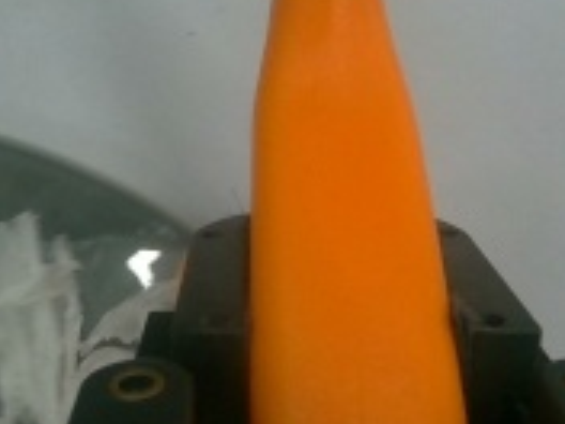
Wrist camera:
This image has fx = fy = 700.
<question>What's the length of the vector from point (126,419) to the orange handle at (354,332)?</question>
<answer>2.6 centimeters</answer>
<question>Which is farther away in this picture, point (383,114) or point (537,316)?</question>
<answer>point (537,316)</answer>
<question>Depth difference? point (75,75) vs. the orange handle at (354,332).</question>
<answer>11.6 centimeters</answer>
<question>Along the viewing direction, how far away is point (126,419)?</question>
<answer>6.5 centimeters</answer>
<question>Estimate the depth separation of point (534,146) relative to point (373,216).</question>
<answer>8.8 centimeters</answer>
